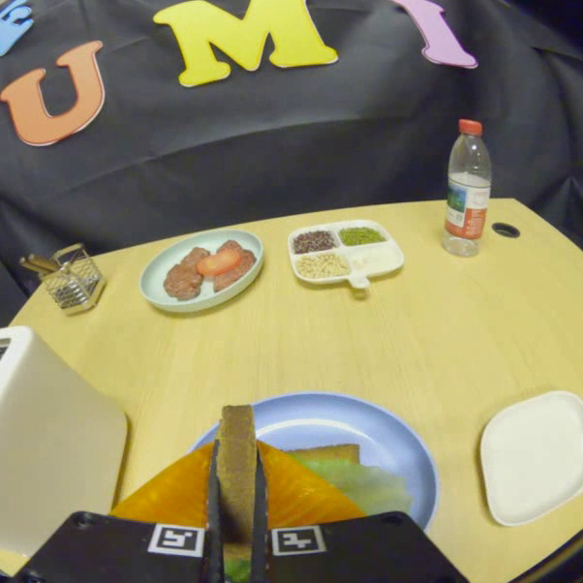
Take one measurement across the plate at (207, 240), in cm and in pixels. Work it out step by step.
Real size ≈ 20.6 cm
Edges: (141, 291), (262, 251)
Size in pixels = √((262 - 141)² + (291 - 251)²) = 127 px
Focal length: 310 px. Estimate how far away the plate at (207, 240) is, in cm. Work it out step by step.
Depth = focal length × real size / size in pixels = 310 × 20.6 / 127 = 50.3 cm
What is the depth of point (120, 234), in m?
0.740
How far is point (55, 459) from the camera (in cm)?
17.8
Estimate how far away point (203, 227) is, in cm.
74.2
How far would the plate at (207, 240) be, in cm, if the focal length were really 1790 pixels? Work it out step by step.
Depth = focal length × real size / size in pixels = 1790 × 20.6 / 127 = 290.3 cm
